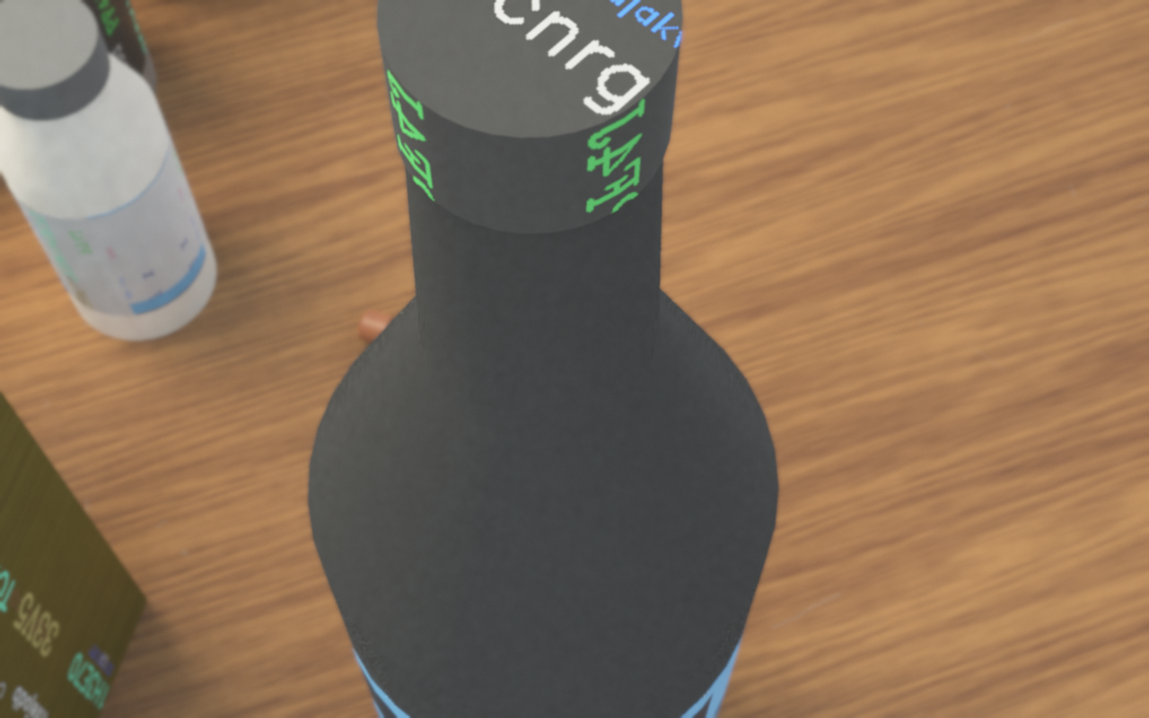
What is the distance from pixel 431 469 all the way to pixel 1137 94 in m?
0.381

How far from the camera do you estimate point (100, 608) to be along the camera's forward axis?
410mm

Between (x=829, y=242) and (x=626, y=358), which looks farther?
(x=829, y=242)

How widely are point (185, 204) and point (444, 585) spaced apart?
25.1 centimetres

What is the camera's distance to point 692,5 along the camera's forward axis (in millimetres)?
540

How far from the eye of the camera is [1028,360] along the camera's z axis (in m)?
0.479

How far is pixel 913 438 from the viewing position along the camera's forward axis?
0.468m

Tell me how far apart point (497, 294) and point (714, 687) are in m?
0.130

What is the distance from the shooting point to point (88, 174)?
16.07 inches

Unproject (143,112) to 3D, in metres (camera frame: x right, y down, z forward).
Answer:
(-0.111, -0.064, 0.415)

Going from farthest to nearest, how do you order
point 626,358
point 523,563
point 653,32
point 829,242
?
point 829,242
point 523,563
point 626,358
point 653,32

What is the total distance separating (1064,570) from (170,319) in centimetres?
26.7

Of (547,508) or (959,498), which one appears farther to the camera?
(959,498)

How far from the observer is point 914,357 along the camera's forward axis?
1.574 feet

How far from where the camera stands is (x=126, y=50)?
49.1cm

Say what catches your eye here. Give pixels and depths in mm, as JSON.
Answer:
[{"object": "bottle", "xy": [540, 391], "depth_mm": 197}]

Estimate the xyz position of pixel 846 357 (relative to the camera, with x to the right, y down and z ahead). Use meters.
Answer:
(0.081, 0.000, 0.480)

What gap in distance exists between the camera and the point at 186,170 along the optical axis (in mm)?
509
